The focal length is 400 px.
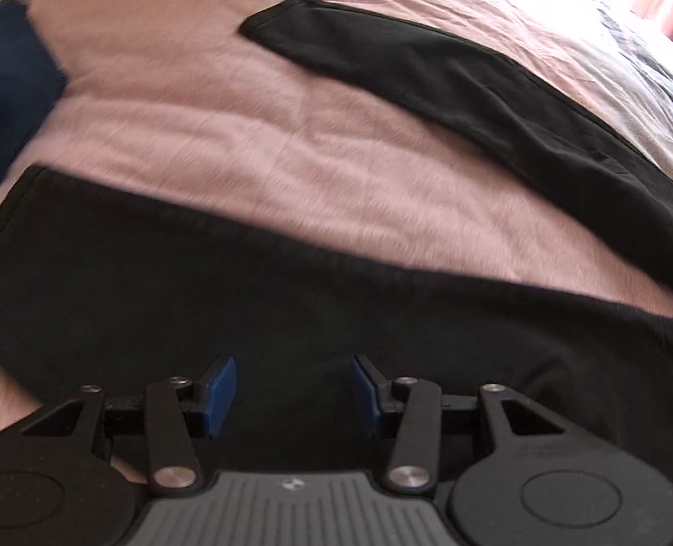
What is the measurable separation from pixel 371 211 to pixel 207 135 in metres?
0.14

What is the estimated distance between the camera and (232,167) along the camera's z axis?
0.901 feet

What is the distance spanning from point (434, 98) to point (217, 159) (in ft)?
0.69

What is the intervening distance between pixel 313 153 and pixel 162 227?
0.429ft

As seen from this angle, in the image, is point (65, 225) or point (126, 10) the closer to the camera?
point (65, 225)

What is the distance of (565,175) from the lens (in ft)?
1.01

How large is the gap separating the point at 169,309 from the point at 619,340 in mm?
301

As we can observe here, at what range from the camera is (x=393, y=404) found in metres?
0.10

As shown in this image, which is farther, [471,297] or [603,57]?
[603,57]

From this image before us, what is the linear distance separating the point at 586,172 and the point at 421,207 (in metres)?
0.17

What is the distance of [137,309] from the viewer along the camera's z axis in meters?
0.20

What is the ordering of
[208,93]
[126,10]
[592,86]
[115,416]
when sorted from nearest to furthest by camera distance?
[115,416], [208,93], [126,10], [592,86]

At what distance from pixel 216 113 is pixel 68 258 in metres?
0.18

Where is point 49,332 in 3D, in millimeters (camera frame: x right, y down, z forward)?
(-159, 34, 180)

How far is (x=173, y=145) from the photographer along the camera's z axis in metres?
0.28

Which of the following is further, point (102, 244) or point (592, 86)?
point (592, 86)

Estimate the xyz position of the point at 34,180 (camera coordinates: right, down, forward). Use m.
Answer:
(-0.213, -0.066, 0.220)

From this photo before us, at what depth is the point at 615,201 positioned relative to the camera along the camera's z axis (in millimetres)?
292

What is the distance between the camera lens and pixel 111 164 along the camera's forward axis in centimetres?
25.7

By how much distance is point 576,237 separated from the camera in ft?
0.98

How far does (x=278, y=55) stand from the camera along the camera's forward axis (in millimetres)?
362

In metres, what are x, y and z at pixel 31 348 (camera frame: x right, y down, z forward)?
(-0.167, 0.044, 0.172)

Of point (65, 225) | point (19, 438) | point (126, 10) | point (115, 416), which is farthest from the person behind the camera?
point (126, 10)
